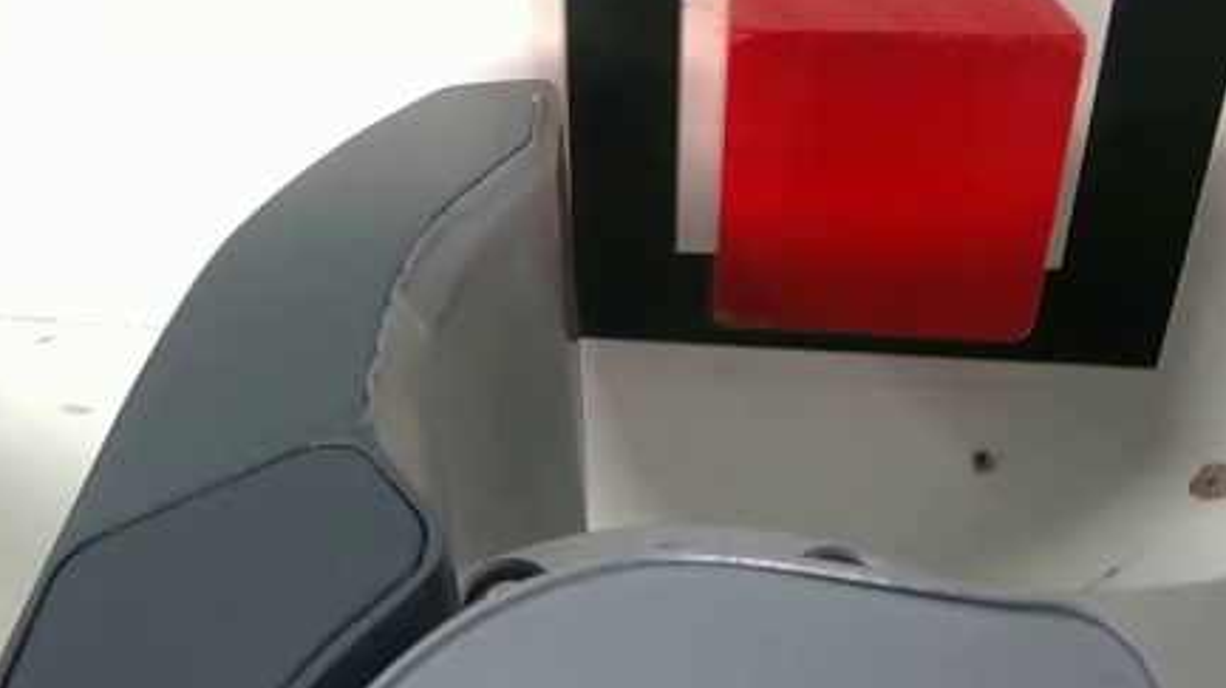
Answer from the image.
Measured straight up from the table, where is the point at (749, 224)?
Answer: approximately 3.6 centimetres
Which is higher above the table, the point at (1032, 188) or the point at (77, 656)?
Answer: the point at (77, 656)
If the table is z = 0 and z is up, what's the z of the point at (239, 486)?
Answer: approximately 11.1 centimetres
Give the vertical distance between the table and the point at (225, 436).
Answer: approximately 10.6 centimetres
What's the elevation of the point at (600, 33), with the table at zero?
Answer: approximately 0.0 centimetres
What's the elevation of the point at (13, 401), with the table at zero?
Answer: approximately 0.0 centimetres
